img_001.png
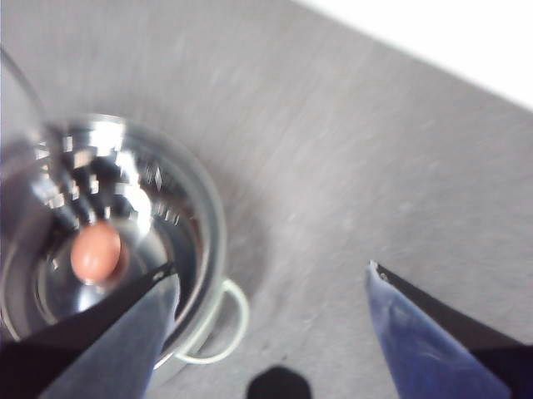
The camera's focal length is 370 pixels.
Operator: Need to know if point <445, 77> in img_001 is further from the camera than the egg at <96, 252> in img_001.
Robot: yep
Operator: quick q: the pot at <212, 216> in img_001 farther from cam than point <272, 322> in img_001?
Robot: nope
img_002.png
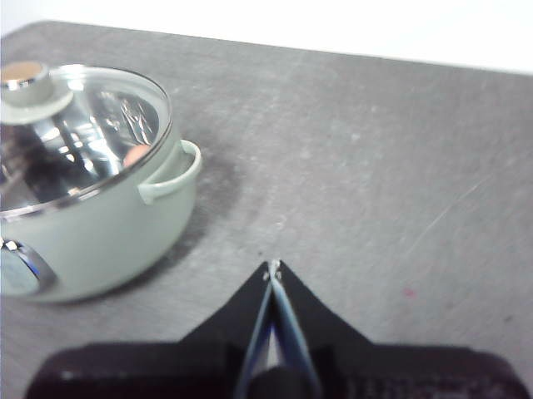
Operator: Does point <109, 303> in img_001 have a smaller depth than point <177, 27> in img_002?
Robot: yep
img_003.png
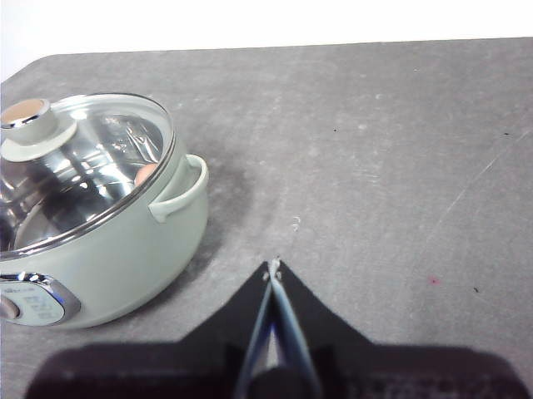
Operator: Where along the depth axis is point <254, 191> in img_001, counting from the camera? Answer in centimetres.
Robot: 49.1 centimetres
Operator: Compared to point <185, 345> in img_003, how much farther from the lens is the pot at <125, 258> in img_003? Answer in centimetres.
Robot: 26.9 centimetres
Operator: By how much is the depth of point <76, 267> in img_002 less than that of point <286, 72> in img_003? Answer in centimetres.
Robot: 38.9 centimetres
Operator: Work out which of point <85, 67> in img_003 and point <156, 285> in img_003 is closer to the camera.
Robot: point <156, 285> in img_003
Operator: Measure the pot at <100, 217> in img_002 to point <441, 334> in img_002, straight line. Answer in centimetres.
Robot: 31.7 centimetres
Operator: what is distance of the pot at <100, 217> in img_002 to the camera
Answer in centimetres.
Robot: 30.8 centimetres
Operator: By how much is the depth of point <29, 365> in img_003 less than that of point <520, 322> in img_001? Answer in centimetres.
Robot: 9.9 centimetres
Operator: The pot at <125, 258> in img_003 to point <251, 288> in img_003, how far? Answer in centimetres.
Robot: 25.5 centimetres
